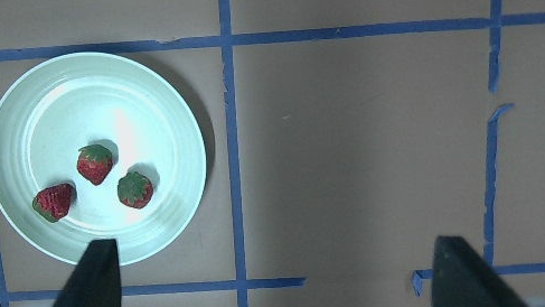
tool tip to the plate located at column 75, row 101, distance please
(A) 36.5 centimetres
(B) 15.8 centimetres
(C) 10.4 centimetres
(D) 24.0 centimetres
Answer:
A
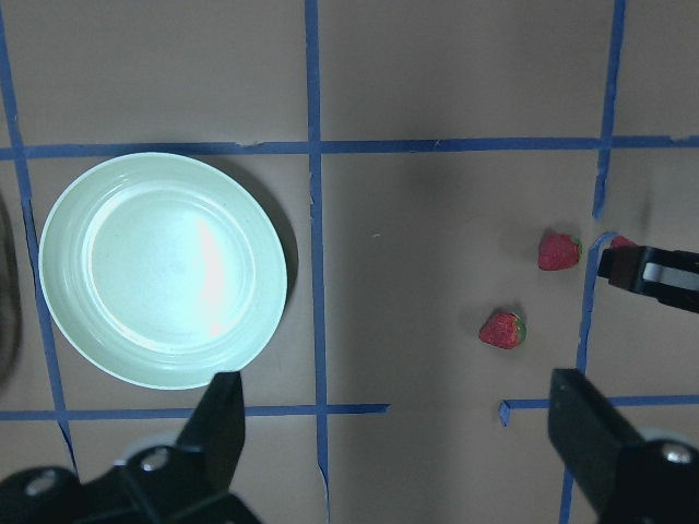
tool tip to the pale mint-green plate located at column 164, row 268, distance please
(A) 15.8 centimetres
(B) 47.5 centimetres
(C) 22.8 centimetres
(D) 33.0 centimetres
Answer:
D
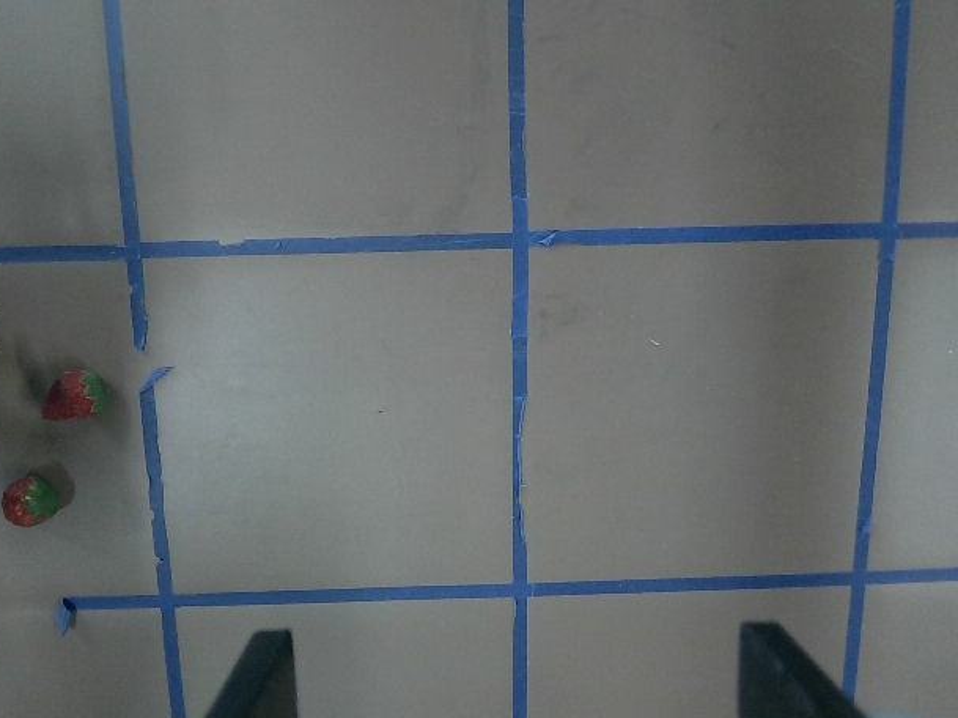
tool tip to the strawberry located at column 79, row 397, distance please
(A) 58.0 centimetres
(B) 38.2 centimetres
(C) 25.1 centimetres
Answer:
B
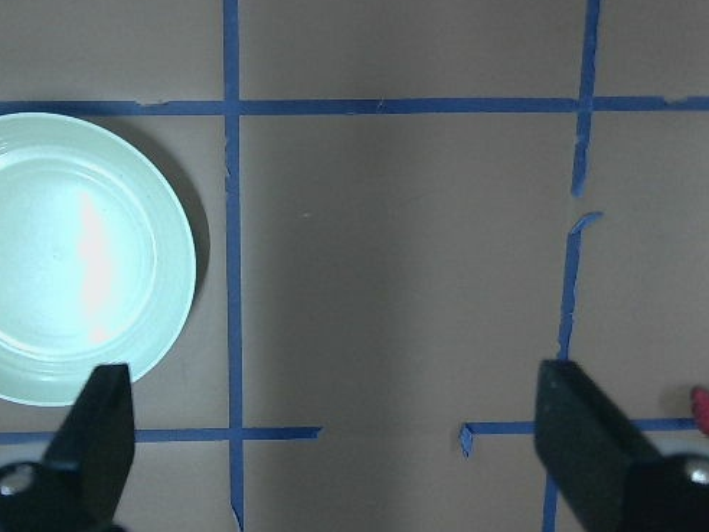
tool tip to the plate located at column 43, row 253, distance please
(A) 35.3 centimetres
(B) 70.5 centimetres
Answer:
A
